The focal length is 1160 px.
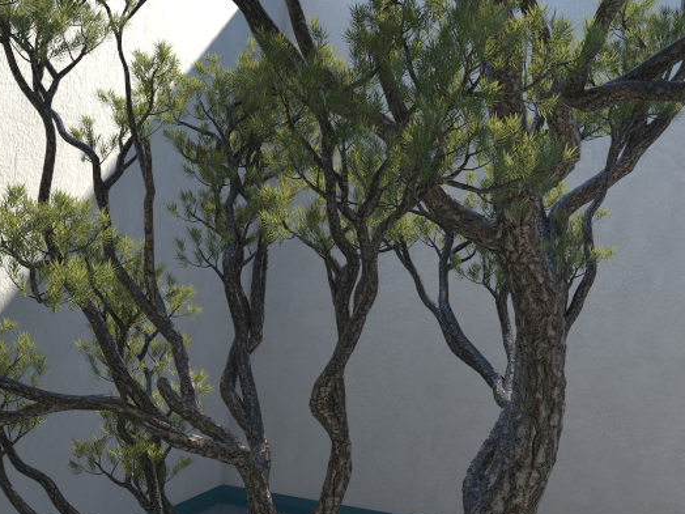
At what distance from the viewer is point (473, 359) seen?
307 centimetres

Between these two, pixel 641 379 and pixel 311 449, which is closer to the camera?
pixel 641 379

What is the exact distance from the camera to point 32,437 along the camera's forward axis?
3.99 m

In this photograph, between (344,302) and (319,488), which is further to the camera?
(319,488)

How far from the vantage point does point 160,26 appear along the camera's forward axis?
4.54 meters

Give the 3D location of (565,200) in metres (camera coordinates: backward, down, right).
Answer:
(-2.94, -0.15, 0.57)

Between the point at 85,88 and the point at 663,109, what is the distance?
202cm

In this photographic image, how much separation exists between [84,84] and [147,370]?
45.0 inches

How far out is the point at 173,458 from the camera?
205 inches

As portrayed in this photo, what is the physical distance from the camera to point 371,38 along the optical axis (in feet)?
7.70

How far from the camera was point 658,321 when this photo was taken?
5.35 meters

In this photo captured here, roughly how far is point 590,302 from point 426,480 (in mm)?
1181

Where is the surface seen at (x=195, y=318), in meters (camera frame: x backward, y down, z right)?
(-5.25, 0.28, -0.65)

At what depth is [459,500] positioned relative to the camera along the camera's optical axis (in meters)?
5.57

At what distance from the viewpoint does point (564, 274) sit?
280cm

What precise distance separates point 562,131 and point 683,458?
11.1 feet

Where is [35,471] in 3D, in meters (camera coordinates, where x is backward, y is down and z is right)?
(-3.04, 0.55, -0.78)

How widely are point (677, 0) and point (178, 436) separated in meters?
3.78

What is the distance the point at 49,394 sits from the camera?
2428mm

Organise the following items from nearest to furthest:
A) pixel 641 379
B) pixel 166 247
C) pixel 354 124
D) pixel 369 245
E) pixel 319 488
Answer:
1. pixel 354 124
2. pixel 369 245
3. pixel 166 247
4. pixel 641 379
5. pixel 319 488

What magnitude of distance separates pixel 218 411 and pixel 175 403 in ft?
9.87

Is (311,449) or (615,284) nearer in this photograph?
(615,284)

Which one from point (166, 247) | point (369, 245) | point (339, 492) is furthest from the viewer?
point (166, 247)
